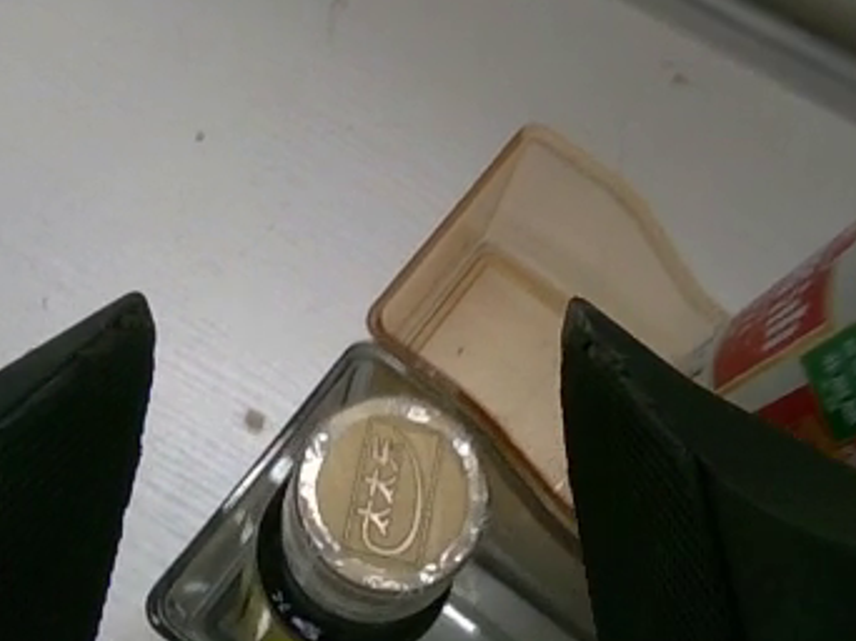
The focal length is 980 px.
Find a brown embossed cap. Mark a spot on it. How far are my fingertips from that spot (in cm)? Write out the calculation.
Where the fingertips would meet: pixel (352, 321), depth ≈ 14.9 cm
Brown embossed cap: pixel (384, 522), depth ≈ 13.4 cm
Forward = object depth − fingertip depth = 13.4 − 14.9 = -1.5 cm
Right of the fingertips ≈ 0.5 cm
Down from the fingertips ≈ 2.6 cm
Distance = √(forward² + right² + down²) = √((-1.5)² + 0.5² + 2.6²) = 3.0 cm
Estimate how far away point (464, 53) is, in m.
0.37
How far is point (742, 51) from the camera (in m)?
0.39
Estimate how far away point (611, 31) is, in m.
0.38
